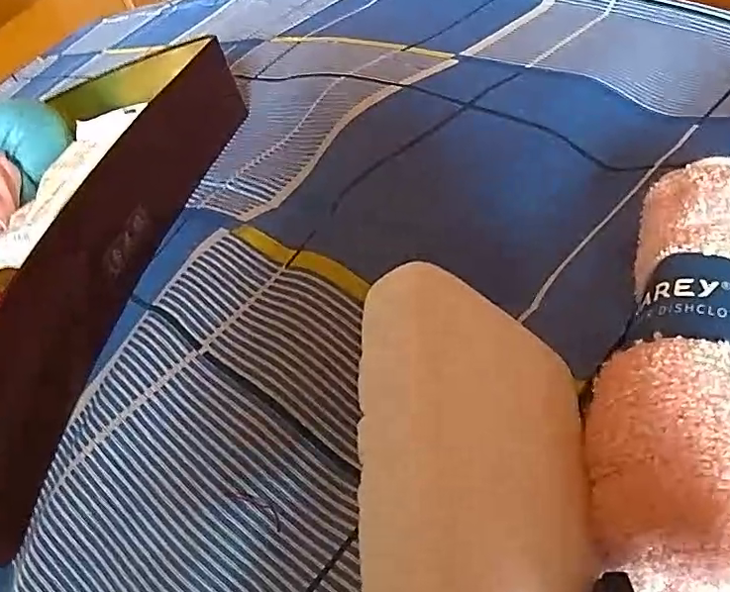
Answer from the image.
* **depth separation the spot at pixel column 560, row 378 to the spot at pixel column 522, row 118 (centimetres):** 12.4
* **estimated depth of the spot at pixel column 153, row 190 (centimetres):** 26.0
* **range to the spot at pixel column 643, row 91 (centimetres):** 25.3
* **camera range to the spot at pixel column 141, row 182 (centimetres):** 25.2
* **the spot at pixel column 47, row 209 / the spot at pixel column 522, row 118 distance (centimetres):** 23.5
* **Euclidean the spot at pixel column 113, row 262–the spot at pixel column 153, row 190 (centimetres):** 4.0
